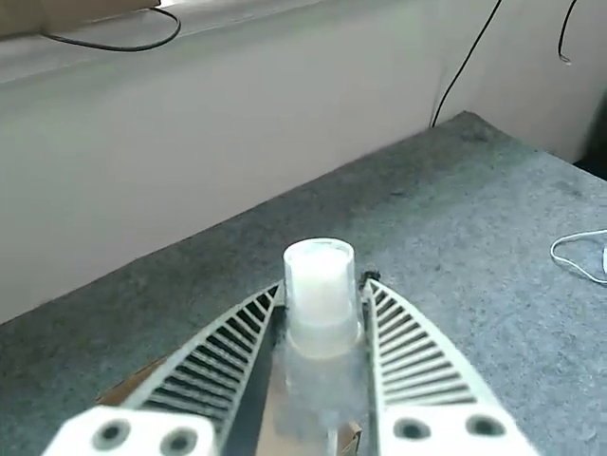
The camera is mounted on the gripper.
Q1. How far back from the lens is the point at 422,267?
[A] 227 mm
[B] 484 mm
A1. [B]

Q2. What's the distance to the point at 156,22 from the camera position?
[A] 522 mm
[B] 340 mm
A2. [B]

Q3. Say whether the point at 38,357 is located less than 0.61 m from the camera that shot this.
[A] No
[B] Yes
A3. [B]

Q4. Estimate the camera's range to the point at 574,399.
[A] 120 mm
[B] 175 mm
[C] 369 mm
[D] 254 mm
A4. [C]

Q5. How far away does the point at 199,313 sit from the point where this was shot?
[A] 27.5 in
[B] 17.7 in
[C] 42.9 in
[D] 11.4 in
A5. [B]

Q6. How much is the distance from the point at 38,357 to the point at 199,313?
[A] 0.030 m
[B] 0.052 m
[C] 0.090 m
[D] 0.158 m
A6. [D]

